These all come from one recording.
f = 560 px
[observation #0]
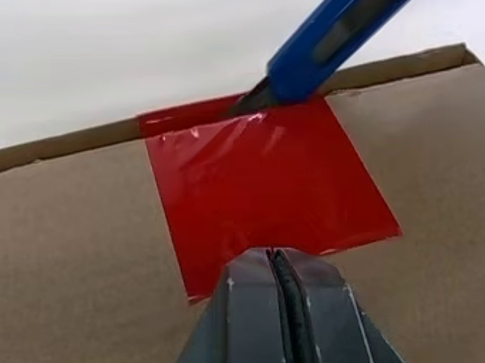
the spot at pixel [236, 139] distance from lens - 14 cm.
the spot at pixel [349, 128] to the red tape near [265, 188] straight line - 3 cm.
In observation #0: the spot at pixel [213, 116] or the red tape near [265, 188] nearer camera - The red tape near [265, 188].
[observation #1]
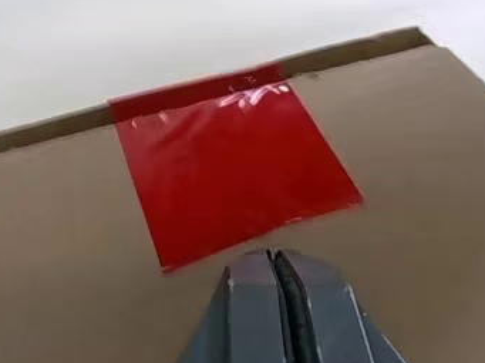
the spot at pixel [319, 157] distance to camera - 13 cm.
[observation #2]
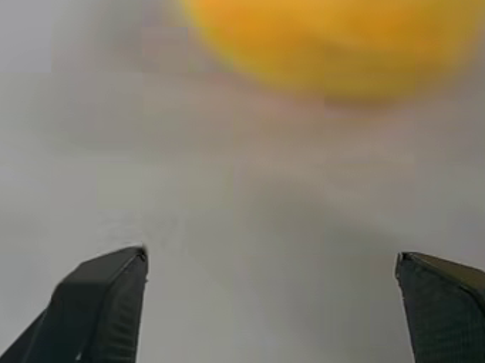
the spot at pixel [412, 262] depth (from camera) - 10 cm.
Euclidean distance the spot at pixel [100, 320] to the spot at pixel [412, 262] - 6 cm.
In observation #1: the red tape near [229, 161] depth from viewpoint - 13 cm.
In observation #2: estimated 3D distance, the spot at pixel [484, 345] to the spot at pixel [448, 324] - 1 cm.
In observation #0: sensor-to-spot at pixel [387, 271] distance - 12 cm.
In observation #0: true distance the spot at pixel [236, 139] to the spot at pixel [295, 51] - 3 cm.
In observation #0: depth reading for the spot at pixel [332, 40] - 15 cm.
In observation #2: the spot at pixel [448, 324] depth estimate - 8 cm.
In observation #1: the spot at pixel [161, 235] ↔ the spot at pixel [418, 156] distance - 6 cm.
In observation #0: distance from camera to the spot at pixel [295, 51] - 15 cm.
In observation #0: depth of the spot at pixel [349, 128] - 15 cm.
